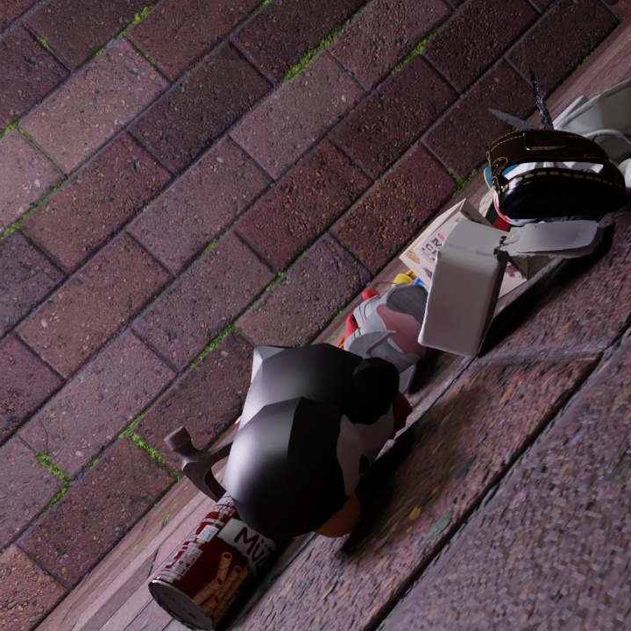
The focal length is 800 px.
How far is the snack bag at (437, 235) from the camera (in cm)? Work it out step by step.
Opposite edges: (431, 222), (502, 296)
True span parallel to the image plane: about 11.1 cm
Span in the image = sqrt((502 - 431)^2 + (296 - 222)^2) = 103 px
Depth = focal length * true span / span in the image = 800 * 11.1 / 103 = 86.2 cm
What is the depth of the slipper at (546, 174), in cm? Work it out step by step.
Opposite edges: (490, 181), (623, 176)
True span parallel to the image plane: about 11.5 cm
Span in the image = sqrt((623 - 490)^2 + (181 - 176)^2) = 133 px
Depth = focal length * true span / span in the image = 800 * 11.5 / 133 = 69.2 cm
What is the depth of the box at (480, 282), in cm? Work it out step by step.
Opposite edges: (444, 352), (593, 220)
True span parallel to the image plane: about 17.3 cm
Span in the image = sqrt((593 - 444)^2 + (352 - 220)^2) = 199 px
Depth = focal length * true span / span in the image = 800 * 17.3 / 199 = 69.5 cm
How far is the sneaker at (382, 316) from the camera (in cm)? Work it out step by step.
Opposite edges: (401, 284), (401, 373)
True span parallel to the image plane: about 9.8 cm
Span in the image = 373 - 284 = 89 px
Depth = focal length * true span / span in the image = 800 * 9.8 / 89 = 88.1 cm
